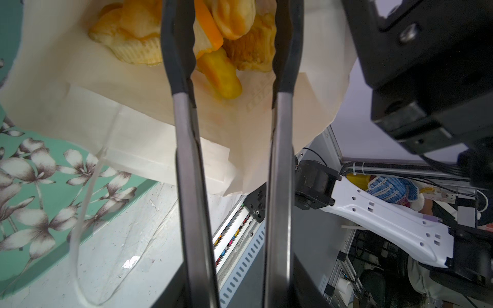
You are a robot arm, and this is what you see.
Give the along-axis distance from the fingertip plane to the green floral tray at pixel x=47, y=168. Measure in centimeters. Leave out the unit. 11.7
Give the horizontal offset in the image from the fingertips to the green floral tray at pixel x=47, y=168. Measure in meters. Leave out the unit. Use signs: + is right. -0.229
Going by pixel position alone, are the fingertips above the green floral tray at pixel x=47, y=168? no
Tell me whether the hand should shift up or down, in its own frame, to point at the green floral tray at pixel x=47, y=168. down
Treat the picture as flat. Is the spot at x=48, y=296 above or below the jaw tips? below
